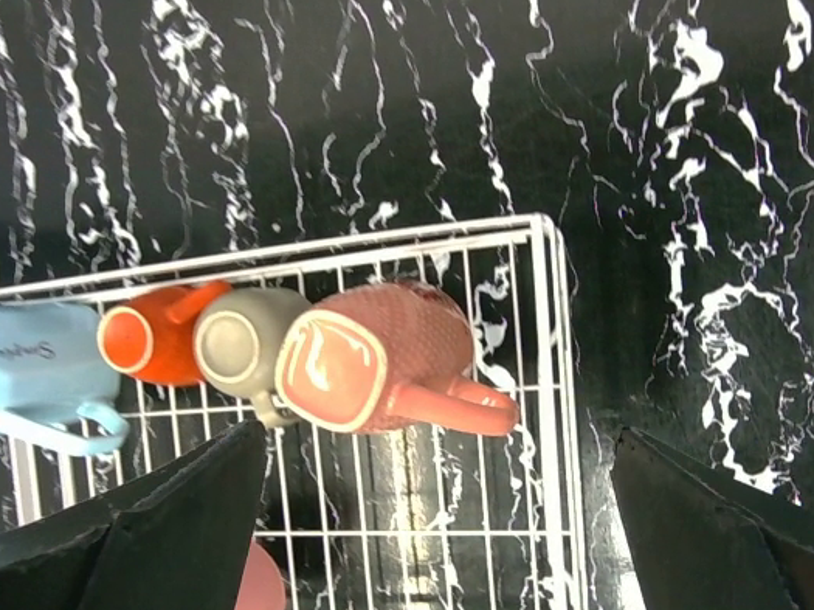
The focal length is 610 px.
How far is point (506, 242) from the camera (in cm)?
33.6
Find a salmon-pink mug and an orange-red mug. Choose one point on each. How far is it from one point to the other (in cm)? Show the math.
Salmon-pink mug: at (375, 360), depth ≈ 25.4 cm
Orange-red mug: at (144, 334), depth ≈ 34.2 cm
Offset across the image ≈ 14.1 cm
Depth offset = 34.2 - 25.4 = 8.8 cm
Straight-line distance = √(offset across the image² + depth offset²) = √(14.1² + 8.8²) = 16.6 cm
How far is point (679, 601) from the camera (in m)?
0.106
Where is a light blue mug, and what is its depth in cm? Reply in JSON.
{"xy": [24, 371], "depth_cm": 34.8}
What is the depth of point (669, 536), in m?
0.112
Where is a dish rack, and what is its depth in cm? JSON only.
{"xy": [427, 544], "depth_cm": 41.6}
